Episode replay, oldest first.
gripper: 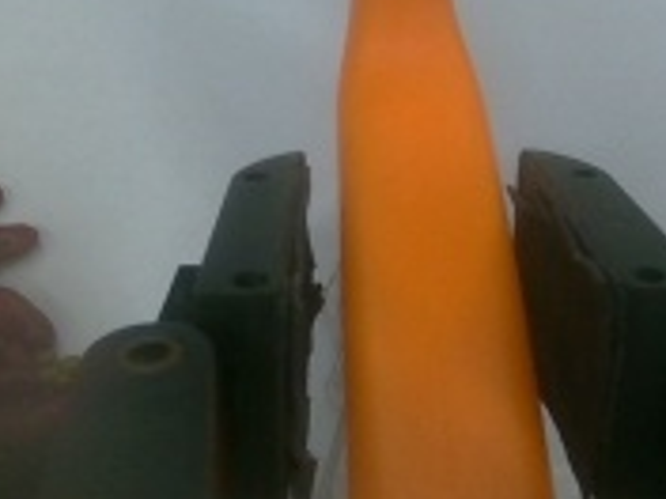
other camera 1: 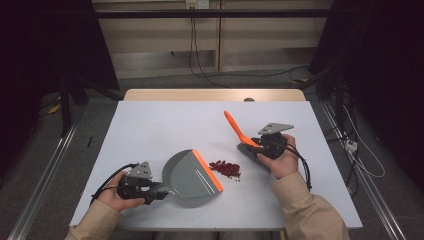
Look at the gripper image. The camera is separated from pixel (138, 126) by 19.3cm.
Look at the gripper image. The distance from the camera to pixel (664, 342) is 7.2cm.
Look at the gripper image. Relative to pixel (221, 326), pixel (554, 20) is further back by 13.8cm.
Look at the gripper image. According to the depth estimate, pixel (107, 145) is 19.1cm from the camera.
